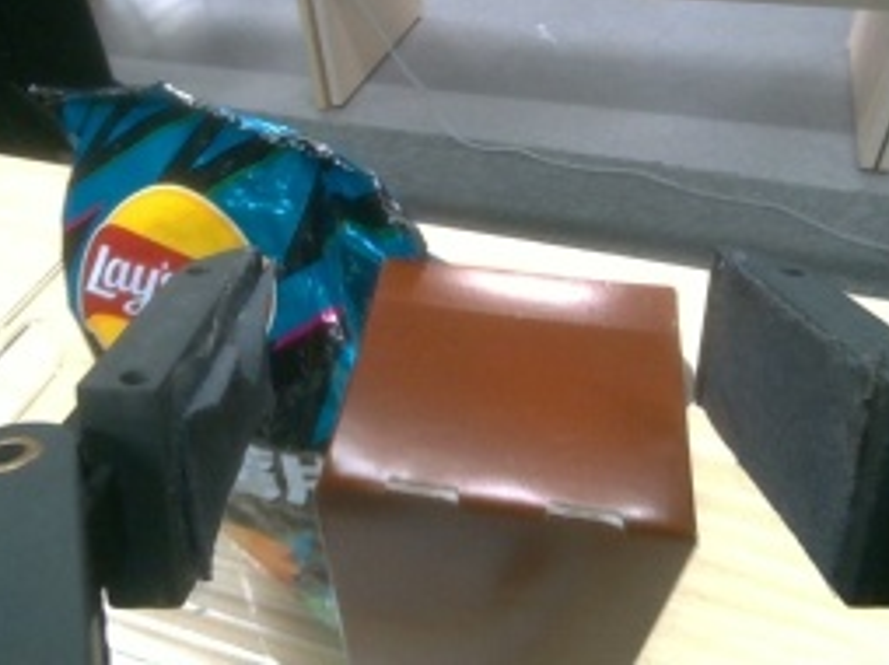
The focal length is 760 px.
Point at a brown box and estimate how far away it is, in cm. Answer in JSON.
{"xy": [505, 498], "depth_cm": 10.5}
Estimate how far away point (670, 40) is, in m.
2.006
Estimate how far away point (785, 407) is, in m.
0.084
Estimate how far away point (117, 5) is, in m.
2.479
